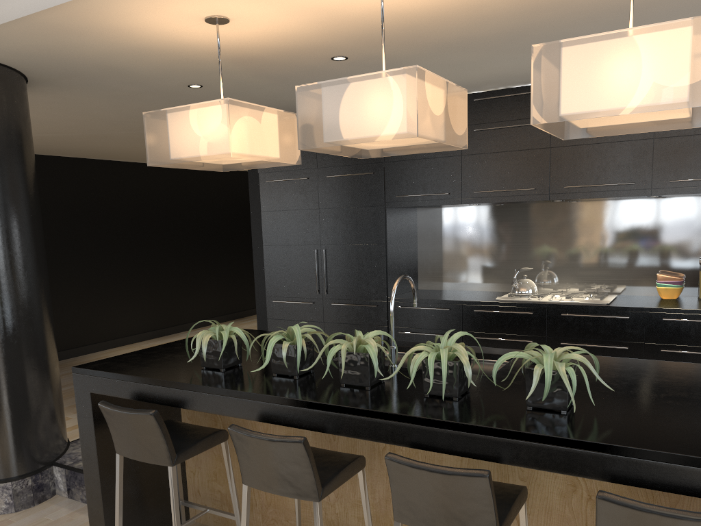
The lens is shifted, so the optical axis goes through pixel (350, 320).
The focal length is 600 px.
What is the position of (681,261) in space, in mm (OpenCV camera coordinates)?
(2707, -488, 4942)

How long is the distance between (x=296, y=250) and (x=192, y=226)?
4.84m

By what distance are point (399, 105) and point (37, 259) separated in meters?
2.81

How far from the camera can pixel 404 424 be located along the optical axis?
2.12 m

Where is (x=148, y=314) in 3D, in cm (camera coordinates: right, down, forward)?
(-318, -10, 954)

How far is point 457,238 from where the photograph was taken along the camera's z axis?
5.87 meters

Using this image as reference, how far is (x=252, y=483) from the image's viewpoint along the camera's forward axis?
8.08 ft

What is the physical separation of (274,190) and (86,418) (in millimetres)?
3525

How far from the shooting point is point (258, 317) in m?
6.41

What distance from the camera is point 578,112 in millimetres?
1957

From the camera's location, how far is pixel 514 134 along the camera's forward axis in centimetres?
478

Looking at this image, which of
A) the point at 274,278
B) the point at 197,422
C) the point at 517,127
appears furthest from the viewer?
the point at 274,278

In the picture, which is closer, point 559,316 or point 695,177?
point 695,177

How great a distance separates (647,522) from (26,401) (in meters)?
3.59

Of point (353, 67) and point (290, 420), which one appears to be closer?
point (290, 420)

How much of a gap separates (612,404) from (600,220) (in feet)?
11.4

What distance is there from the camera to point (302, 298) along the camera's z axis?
606 cm

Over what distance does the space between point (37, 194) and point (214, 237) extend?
22.1 feet

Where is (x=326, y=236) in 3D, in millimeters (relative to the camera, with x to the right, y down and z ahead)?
(-227, -809, 5802)

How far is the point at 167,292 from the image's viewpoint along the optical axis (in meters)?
9.84

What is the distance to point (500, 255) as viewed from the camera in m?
5.68

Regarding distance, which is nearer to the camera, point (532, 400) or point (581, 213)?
point (532, 400)

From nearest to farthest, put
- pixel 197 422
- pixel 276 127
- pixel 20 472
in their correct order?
pixel 276 127 < pixel 197 422 < pixel 20 472
